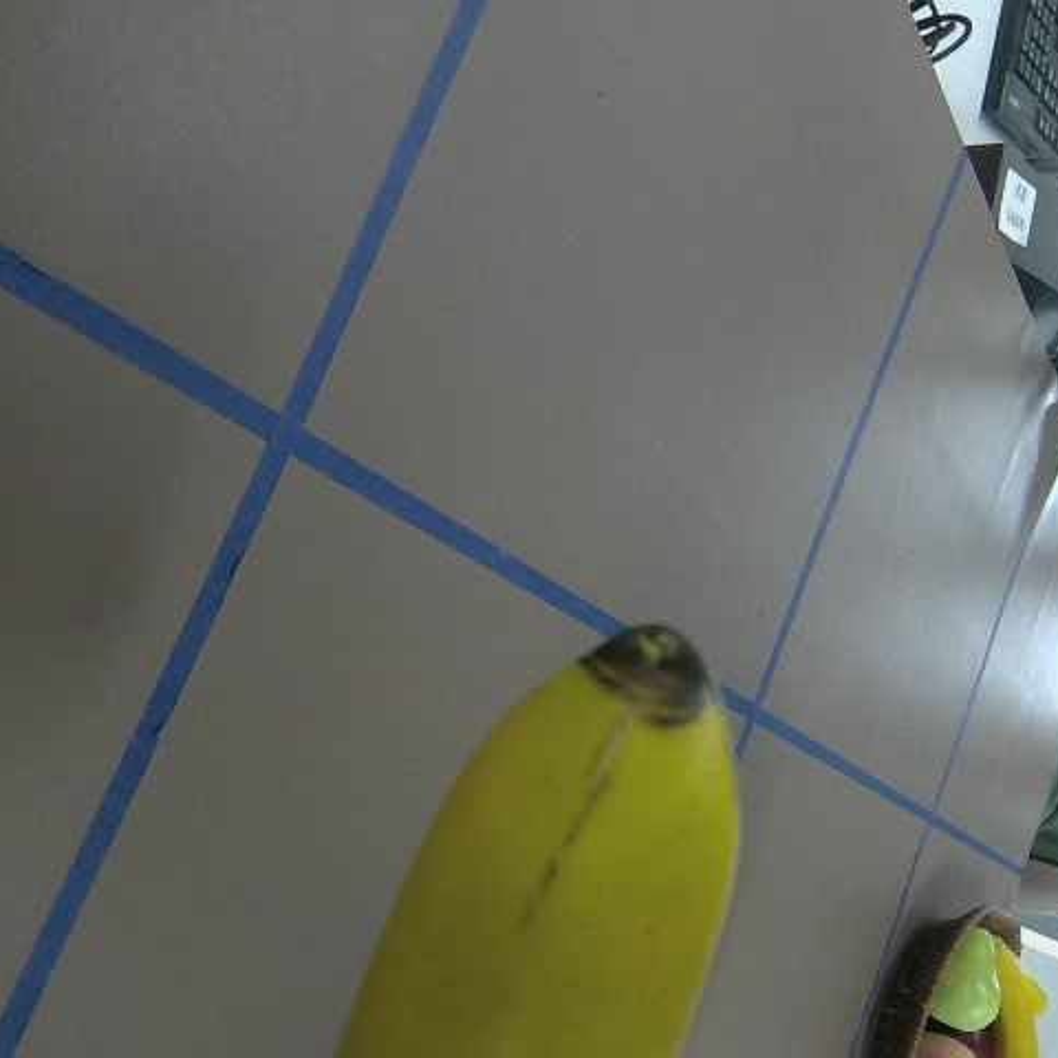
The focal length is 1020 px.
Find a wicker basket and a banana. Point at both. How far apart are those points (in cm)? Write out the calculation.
Wicker basket: at (909, 997), depth ~ 89.6 cm
Banana: at (560, 909), depth ~ 12.2 cm
Gap in the image plane ~ 52.9 cm
Depth gap = 89.6 - 12.2 = 77.4 cm
Straight-line distance = sqrt(gap in the image plane**2 + depth gap**2) = sqrt(52.9**2 + 77.4**2) = 93.8 cm
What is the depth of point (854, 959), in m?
0.83
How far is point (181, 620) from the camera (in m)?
0.32
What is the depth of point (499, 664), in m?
0.44
